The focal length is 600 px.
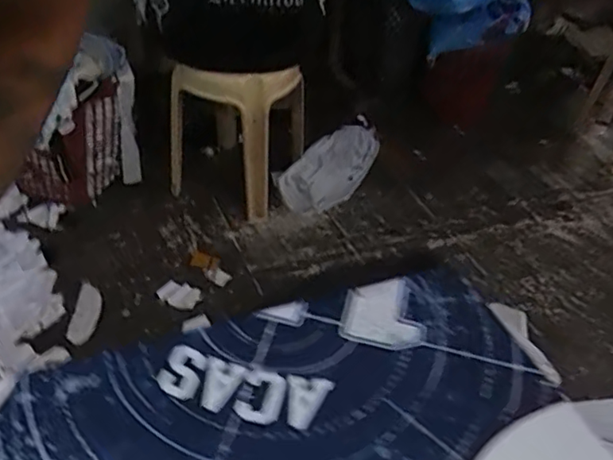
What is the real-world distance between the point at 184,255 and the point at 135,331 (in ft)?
0.825

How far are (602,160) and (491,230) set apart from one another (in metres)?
0.698

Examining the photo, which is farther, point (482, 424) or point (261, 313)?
point (261, 313)

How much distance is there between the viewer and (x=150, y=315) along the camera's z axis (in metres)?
1.446

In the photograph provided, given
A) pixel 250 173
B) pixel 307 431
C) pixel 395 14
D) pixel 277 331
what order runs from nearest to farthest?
pixel 307 431 → pixel 277 331 → pixel 250 173 → pixel 395 14

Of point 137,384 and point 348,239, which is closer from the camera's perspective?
point 137,384

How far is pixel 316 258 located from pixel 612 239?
2.746 ft

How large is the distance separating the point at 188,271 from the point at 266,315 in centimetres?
112.2

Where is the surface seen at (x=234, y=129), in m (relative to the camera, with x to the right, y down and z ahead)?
(-0.223, -0.310, 1.851)

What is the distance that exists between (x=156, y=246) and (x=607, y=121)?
1.533 m

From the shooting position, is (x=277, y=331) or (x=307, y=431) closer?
(x=307, y=431)

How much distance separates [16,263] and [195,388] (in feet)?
4.084

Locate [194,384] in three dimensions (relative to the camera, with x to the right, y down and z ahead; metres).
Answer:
(-0.076, 0.105, 0.406)

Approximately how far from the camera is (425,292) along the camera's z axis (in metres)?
0.488

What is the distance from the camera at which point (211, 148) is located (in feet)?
6.092

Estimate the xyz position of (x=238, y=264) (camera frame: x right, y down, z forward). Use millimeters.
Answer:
(-178, 92, 1578)

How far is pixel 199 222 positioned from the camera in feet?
5.473

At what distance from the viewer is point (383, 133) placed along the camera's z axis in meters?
2.058

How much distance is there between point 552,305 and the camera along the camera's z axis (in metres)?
1.616

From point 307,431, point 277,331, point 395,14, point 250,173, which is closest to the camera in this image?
point 307,431

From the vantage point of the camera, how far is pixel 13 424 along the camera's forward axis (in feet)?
1.217

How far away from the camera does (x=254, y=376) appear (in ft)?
1.359

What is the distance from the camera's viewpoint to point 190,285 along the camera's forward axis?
150.9 centimetres
